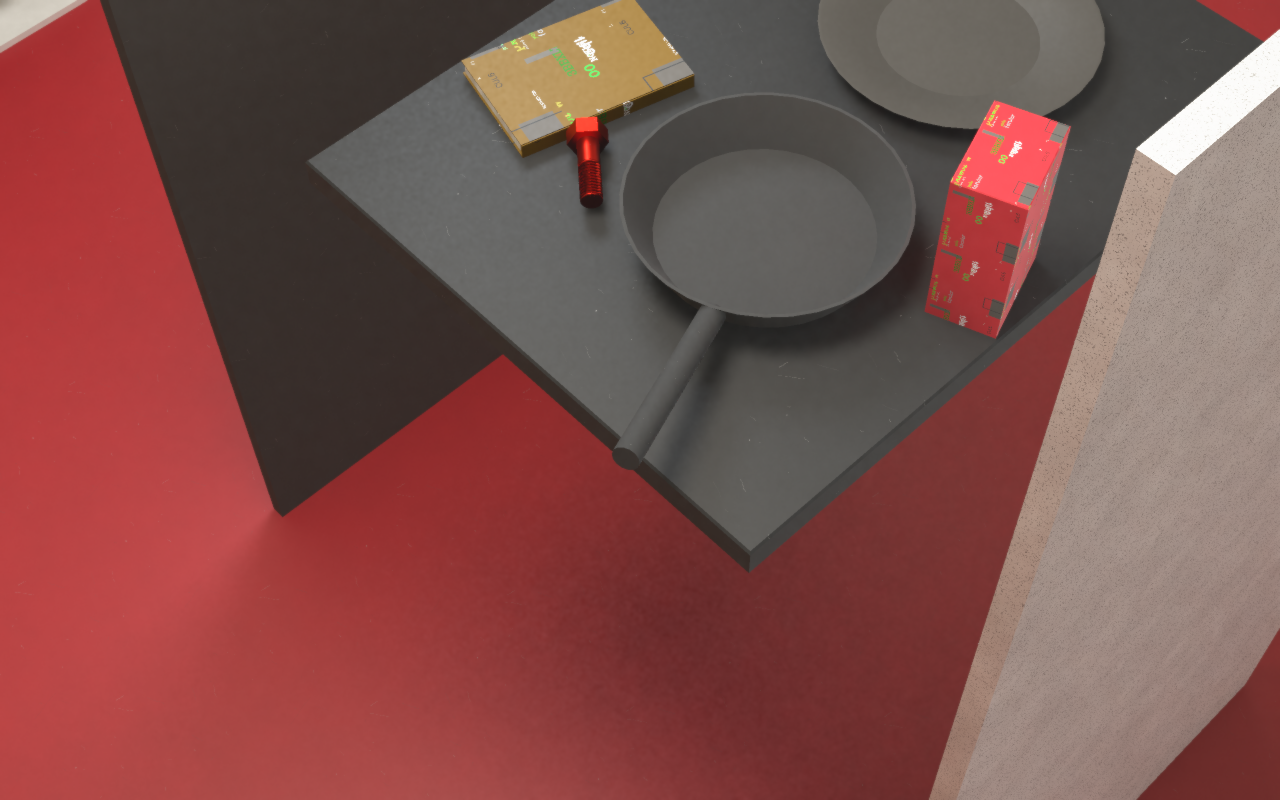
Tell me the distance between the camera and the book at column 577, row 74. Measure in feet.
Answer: 5.2 ft
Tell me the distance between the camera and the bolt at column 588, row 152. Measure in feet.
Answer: 4.9 ft
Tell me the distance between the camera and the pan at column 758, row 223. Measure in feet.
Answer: 4.9 ft
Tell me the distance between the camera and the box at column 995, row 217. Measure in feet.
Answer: 4.3 ft
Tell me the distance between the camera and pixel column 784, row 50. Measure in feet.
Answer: 5.3 ft
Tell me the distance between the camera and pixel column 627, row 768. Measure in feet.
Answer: 7.2 ft
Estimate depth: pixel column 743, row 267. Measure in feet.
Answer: 4.8 ft
